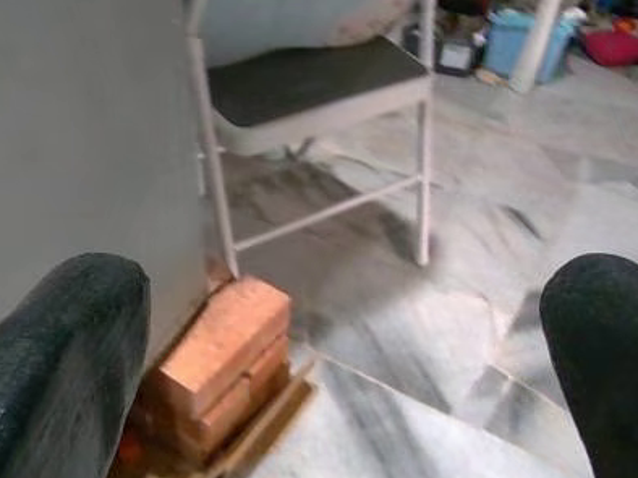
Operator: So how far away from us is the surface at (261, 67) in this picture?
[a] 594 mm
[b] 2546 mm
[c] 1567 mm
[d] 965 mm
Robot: d
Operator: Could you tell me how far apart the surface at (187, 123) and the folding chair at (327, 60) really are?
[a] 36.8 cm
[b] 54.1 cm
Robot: a
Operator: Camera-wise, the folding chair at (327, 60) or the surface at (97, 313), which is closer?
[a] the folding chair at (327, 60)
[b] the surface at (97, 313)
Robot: b
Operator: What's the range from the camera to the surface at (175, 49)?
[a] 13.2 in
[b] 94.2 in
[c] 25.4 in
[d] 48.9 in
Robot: c
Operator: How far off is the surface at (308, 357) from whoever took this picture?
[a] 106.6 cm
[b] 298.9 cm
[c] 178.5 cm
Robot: a
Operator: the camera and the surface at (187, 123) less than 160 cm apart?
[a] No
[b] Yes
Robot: b
